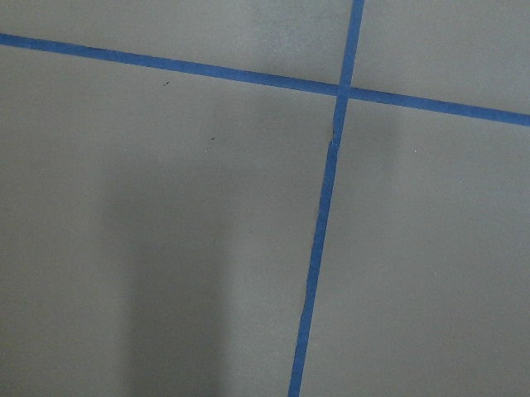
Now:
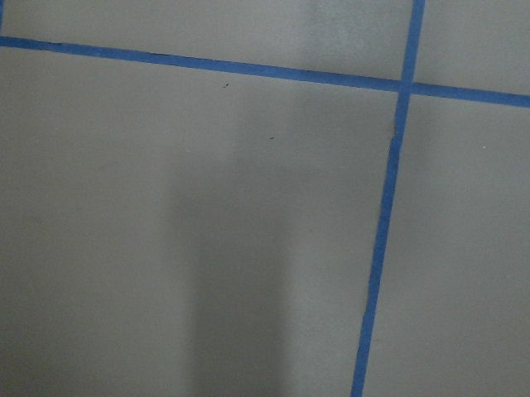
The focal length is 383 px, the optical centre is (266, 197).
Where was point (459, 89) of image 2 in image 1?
[393, 95]
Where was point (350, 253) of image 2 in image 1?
[289, 253]
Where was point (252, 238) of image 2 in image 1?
[192, 239]
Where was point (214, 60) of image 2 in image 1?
[153, 57]
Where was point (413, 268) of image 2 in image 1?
[349, 267]
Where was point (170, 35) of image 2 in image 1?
[107, 28]
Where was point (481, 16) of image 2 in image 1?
[414, 25]
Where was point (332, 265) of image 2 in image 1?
[272, 265]
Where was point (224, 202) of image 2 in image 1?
[163, 202]
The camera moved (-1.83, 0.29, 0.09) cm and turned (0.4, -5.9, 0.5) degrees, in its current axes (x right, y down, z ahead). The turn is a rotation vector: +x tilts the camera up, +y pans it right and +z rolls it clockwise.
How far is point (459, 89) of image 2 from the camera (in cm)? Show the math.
In image 1: (393, 95)
Lens distortion: small
Without the rotation = (393, 95) rotated by (-0.4, 5.9, -0.5) degrees = (437, 92)
Parallax in x = 437 - 459 = -22 px
Pixels from centre = 437 - 266 = 171 px
Depth = (focal length * move right - pixels from centre * move ahead) / parallax = (383 * (-1.83) - 171 * 0.09) / (-22) = (-700.89 - 15.39) / (-22) = -716.28 / (-22) = 32.6 cm
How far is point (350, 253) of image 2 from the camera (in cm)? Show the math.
In image 1: (289, 253)
Lens distortion: small
Without the rotation = (289, 253) rotated by (-0.4, 5.9, -0.5) degrees = (330, 256)
Parallax in x = 330 - 350 = -20 px
Pixels from centre = 330 - 266 = 64 px
Depth = (focal length * move right - pixels from centre * move ahead) / parallax = (383 * (-1.83) - 64 * 0.09) / (-20) = (-700.89 - 5.76) / (-20) = -706.65 / (-20) = 35.3 cm
